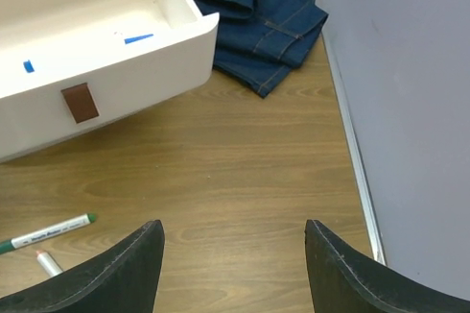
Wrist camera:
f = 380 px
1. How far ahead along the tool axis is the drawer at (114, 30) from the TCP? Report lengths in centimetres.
About 28.0cm.
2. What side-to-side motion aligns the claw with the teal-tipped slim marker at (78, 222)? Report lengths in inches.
Left by 7.7in.
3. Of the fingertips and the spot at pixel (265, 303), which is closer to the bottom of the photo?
The spot at pixel (265, 303).
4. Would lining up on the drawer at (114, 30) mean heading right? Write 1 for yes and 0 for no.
0
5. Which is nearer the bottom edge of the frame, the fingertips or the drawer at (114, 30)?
The fingertips.
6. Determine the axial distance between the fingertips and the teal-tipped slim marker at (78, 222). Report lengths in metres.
About 0.169m.
